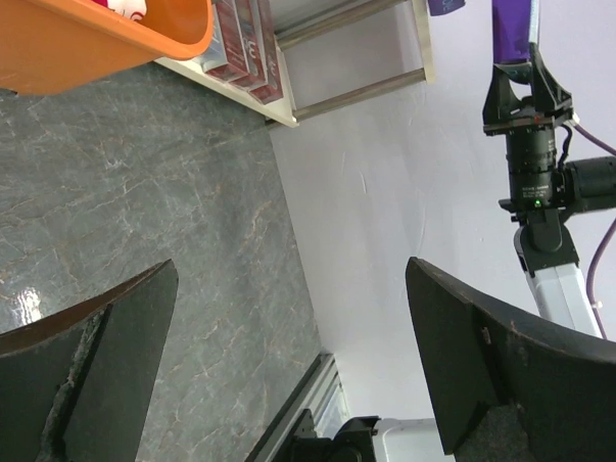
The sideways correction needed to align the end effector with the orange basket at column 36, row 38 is 6.0 inches to the left.
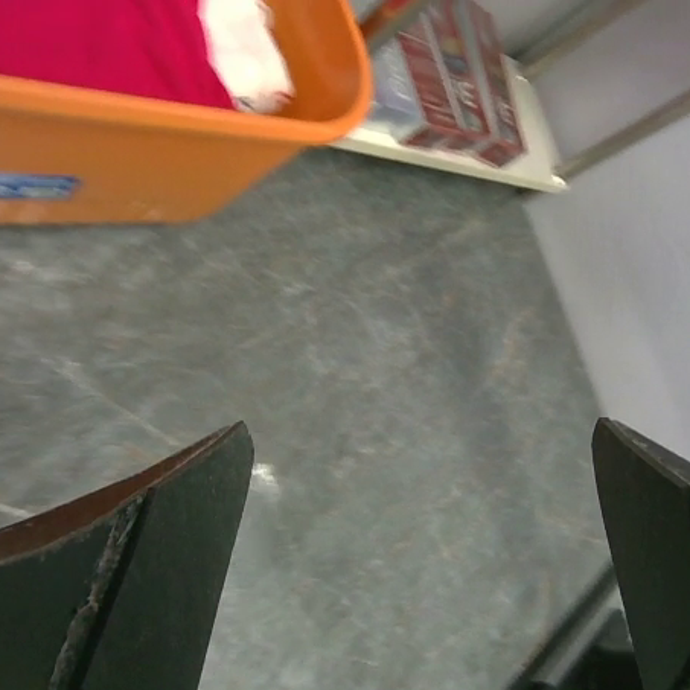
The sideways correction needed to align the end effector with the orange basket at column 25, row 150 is 6.9 inches to the left.
